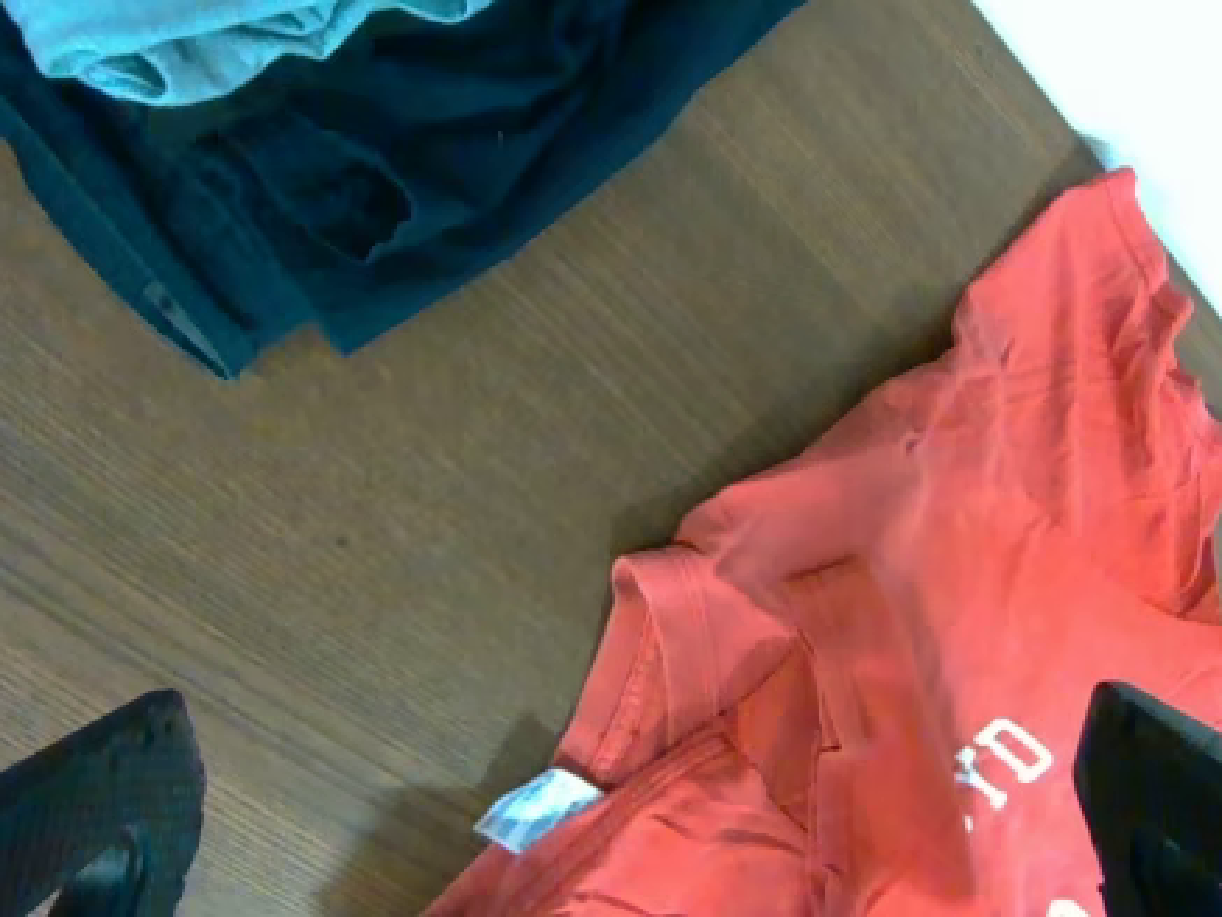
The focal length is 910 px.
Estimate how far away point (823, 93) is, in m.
0.38
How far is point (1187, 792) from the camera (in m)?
0.08
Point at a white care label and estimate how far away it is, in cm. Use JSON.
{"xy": [552, 795], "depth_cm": 31.9}
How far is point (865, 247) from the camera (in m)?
0.38
